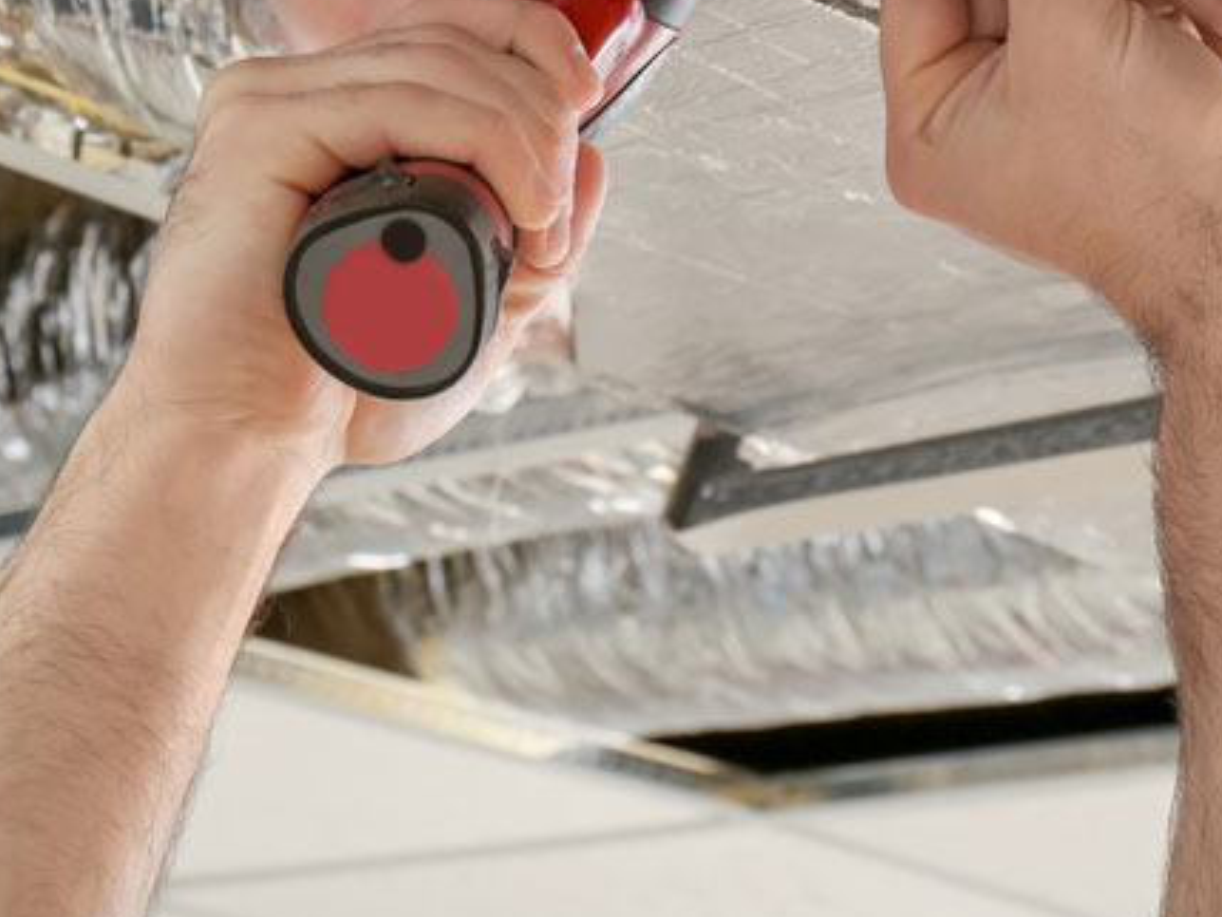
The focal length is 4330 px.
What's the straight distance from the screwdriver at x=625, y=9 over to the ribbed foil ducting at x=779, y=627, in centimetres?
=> That's roughly 93.4 centimetres.
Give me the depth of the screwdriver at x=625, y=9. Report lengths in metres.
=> Around 1.236 metres.
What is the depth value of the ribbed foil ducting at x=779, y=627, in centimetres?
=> Estimated at 211.7 centimetres.
